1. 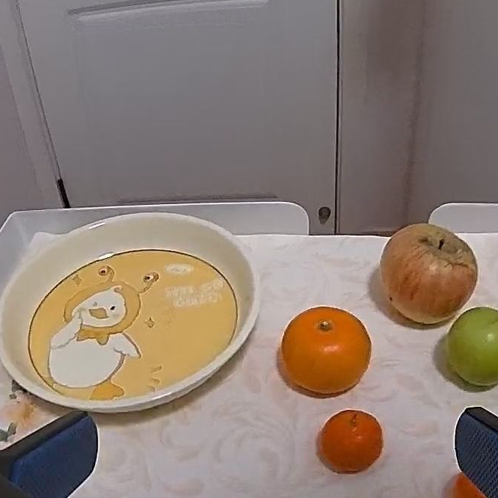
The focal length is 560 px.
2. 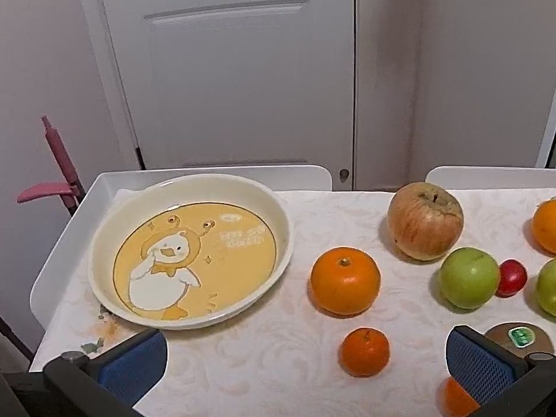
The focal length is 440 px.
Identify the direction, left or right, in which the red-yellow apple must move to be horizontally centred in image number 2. Left
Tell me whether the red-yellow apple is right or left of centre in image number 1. Right
